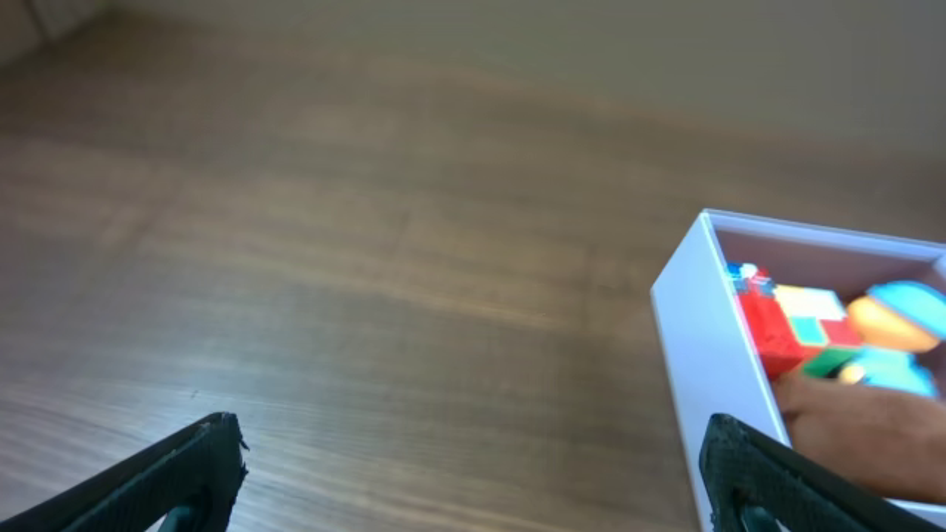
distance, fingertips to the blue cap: 0.38 meters
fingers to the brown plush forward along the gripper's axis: 0.12 meters
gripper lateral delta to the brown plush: right by 0.22 meters
